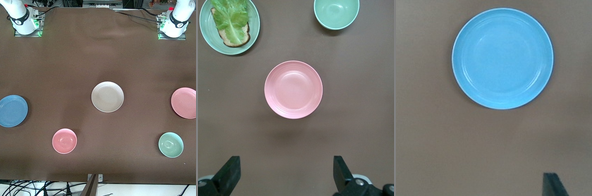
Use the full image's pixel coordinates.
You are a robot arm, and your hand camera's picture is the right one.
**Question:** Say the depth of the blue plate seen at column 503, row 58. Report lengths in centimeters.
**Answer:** The blue plate seen at column 503, row 58 sits about 55.1 cm away.

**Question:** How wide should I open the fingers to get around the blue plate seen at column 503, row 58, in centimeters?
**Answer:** About 20.1 cm across.

